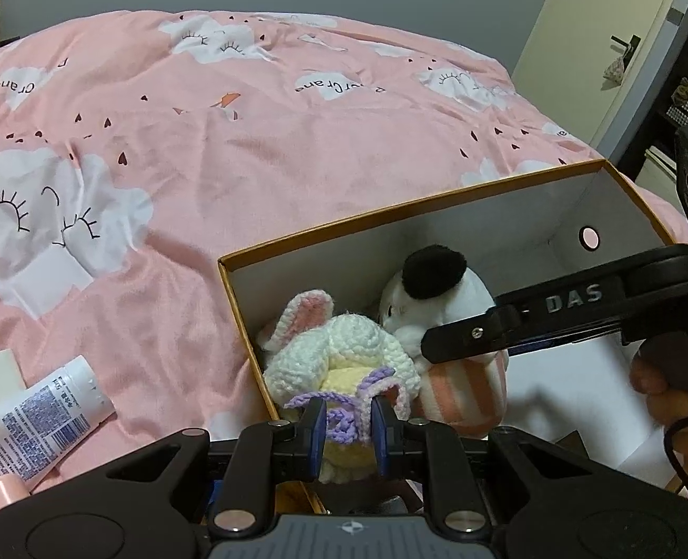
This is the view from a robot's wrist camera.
The estimated depth of the cream tube seen at (44, 413) from the camera is 0.17 m.
The camera sees the orange-rimmed white box seen at (402, 208) at a depth of 0.21 m.
The distance from the camera to the cream crocheted bunny seen at (343, 351) is 0.18 m.
The depth at pixel (128, 19) is 0.53 m.
Looking at pixel (193, 59) and pixel (630, 164), the one further back is pixel (630, 164).
Looking through the camera, pixel (585, 30) is about 1.63 m away.
From the viewpoint, pixel (651, 122) is farther than pixel (239, 276) by approximately 1.32 m.
From the viewpoint of this photo, pixel (669, 444) is 0.12 m away.
